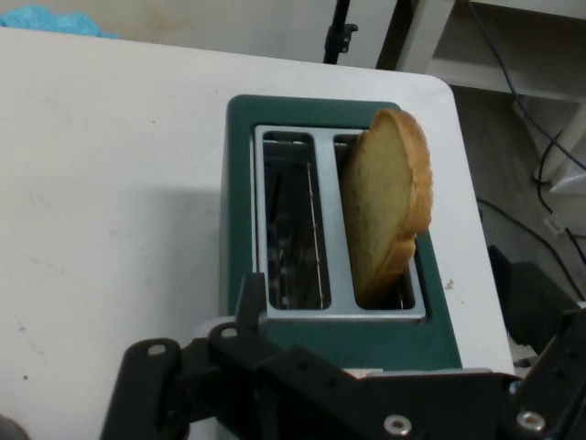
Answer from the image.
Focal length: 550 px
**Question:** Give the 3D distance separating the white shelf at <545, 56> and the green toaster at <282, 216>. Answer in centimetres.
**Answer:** 124.5 cm

